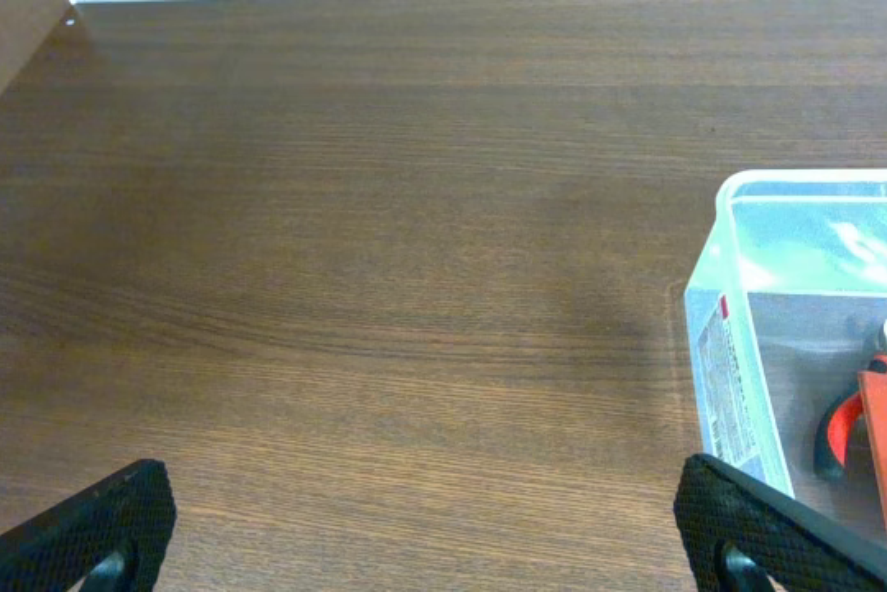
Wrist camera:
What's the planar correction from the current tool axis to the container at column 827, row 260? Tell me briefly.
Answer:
You'd move 23.5 centimetres right and 4.6 centimetres down.
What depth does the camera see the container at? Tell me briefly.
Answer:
Approximately 31.1 centimetres.
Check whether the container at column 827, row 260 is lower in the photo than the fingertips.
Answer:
No.
